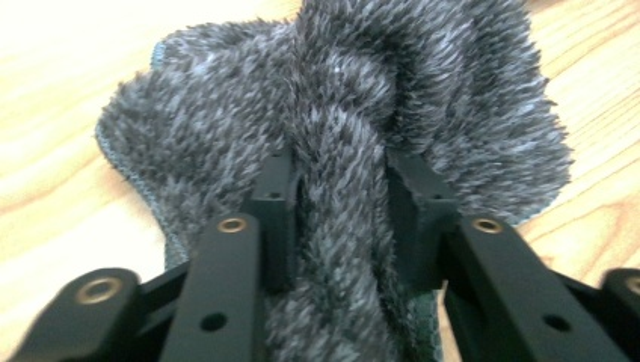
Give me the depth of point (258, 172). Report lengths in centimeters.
about 9.8cm
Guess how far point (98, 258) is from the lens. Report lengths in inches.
about 4.2in
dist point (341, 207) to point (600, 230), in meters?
about 0.105m
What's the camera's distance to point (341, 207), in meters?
about 0.088m
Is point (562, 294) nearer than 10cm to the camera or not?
yes
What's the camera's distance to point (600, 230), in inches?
about 4.8in
